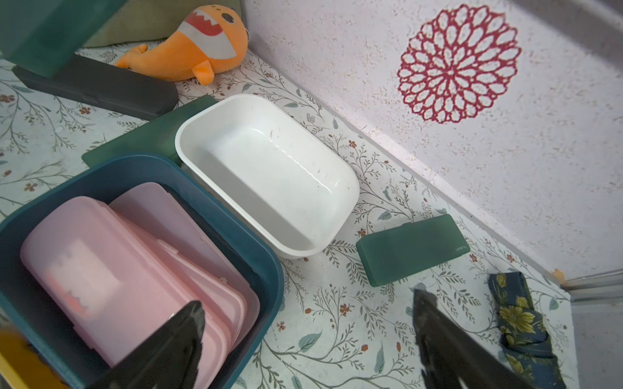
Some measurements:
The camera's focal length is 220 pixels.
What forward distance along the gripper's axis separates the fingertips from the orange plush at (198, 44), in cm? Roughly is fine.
About 38 cm

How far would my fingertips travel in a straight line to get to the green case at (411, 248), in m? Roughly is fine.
About 0.30 m

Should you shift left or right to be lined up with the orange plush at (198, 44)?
Left

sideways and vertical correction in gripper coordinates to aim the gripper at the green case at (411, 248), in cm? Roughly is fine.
Right 16 cm and down 15 cm

